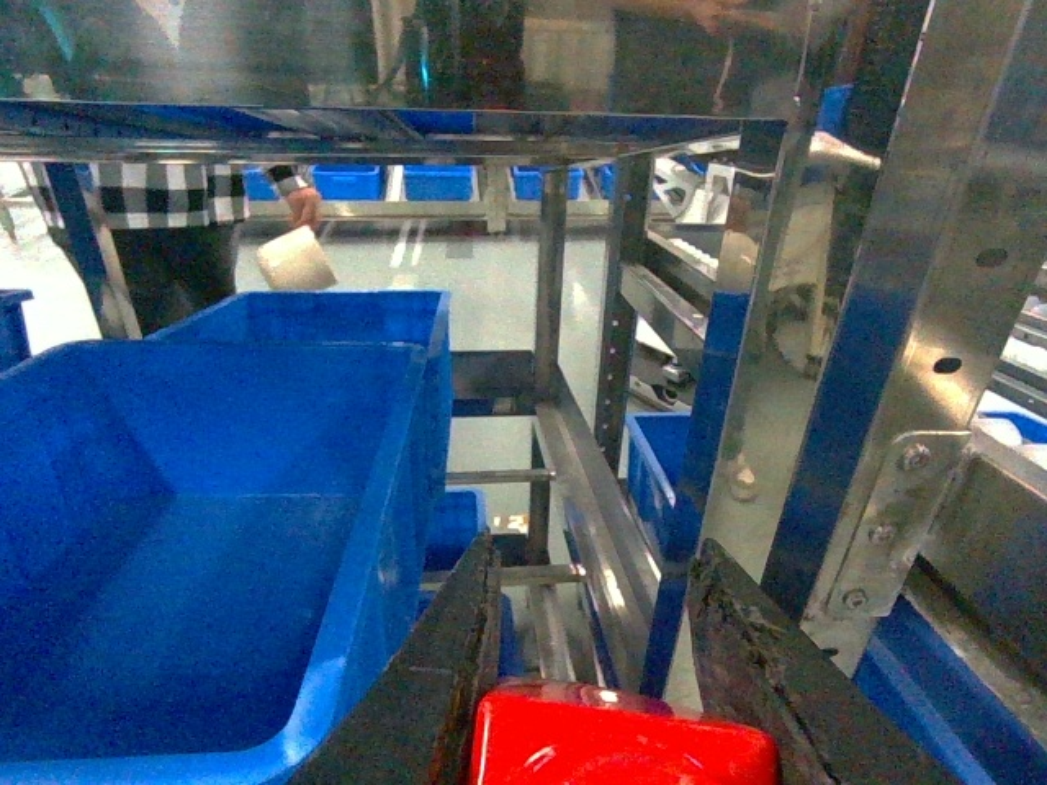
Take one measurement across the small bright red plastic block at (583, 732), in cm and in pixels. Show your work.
True span ≈ 3.3 cm
Endpoints: (473, 732), (766, 732)
Span in pixels = 766 − 473 = 293 px
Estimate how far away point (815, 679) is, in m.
0.069
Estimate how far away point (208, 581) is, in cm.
54.9
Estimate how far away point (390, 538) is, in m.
0.372
